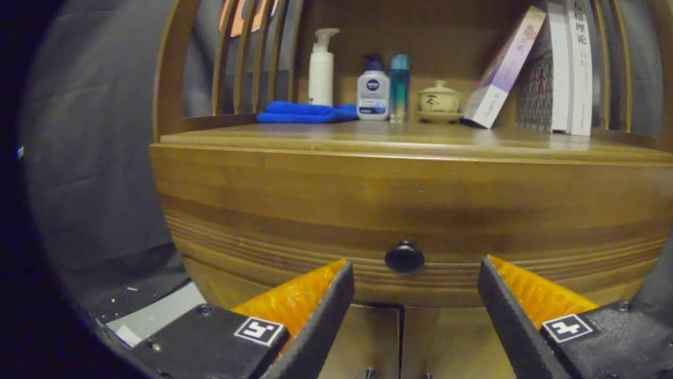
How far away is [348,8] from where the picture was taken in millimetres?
439

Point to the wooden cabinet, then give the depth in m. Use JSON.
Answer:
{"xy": [274, 211], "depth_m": 0.209}

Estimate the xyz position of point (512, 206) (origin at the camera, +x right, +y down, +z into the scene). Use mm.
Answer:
(113, 16, 147)

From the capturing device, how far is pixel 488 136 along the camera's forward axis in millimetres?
216

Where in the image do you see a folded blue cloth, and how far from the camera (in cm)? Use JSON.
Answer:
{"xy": [303, 112], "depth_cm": 39.8}

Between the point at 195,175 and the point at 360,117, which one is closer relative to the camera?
the point at 195,175

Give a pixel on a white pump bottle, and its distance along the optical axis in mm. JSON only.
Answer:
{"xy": [322, 69], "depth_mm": 430}

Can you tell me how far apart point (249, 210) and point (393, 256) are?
12.4 centimetres

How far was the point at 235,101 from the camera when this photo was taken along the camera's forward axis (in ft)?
1.212

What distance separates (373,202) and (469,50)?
0.440 m

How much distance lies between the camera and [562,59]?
0.222 meters

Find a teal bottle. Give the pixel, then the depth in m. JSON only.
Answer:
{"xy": [399, 85], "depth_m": 0.438}

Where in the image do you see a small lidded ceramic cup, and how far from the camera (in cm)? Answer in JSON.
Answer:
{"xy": [439, 98], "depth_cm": 38.0}

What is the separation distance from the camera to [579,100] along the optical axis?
228 mm

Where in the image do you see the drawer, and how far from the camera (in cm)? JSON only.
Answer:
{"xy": [555, 219], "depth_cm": 13.9}

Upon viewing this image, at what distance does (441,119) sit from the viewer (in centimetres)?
39.6

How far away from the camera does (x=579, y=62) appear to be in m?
0.206

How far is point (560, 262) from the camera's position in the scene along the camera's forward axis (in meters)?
0.147

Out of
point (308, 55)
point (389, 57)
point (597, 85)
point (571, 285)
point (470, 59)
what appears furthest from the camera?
point (308, 55)

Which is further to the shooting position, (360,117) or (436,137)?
(360,117)

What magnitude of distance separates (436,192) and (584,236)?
0.132 metres

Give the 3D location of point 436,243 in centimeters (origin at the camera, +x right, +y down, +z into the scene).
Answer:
(6.7, 4.5, 17.3)

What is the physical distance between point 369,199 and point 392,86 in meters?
0.354
